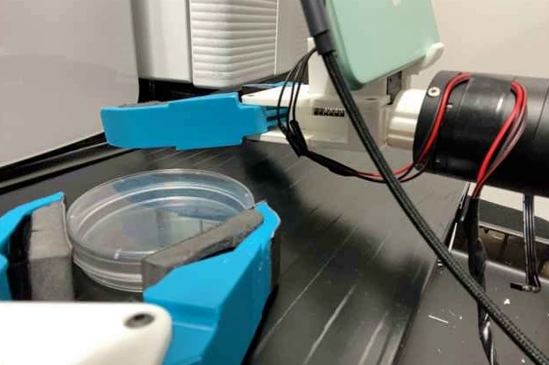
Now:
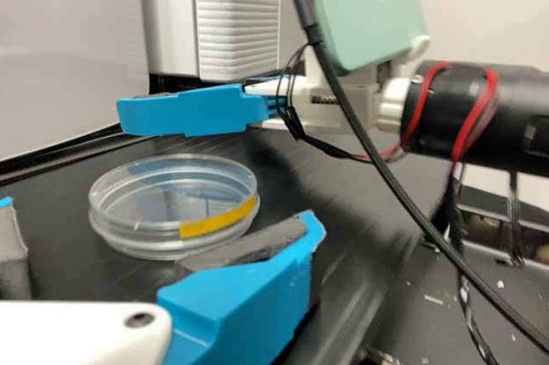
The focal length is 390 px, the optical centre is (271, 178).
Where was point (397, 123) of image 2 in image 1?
[410, 139]
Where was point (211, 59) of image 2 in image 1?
[205, 64]
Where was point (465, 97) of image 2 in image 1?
[488, 113]
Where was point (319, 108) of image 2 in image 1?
[322, 121]
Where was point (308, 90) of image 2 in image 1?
[312, 101]
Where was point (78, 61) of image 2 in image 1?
[62, 66]
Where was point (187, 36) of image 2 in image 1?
[179, 39]
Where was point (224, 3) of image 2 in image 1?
[219, 4]
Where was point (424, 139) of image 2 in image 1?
[441, 157]
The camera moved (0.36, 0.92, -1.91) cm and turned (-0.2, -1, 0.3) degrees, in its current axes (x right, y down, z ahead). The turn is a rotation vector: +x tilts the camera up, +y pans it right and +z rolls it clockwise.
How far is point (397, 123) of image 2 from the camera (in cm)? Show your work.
In image 1: (410, 139)
Lens distortion: small
Corrected for the turn = (410, 139) rotated by (0.2, 1, -0.3) degrees = (418, 137)
Shift in x = 418 - 397 = 21 px
Pixels from centre = 418 - 271 = 147 px
Depth = (focal length · move right - pixels from centre · move ahead) / shift = (390 · 0.36 - 147 · (-1.91)) / 21 = (140.4 - (-280.77)) / 21 = 421.17 / 21 = 20.1 cm
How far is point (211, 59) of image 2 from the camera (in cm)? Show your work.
In image 1: (205, 64)
Lens distortion: small
Corrected for the turn = (205, 64) rotated by (0.2, 1, -0.3) degrees = (211, 63)
Shift in y = 63 - 59 = 4 px, too small to triangulate
Depth by eye ≈ 36.3 cm
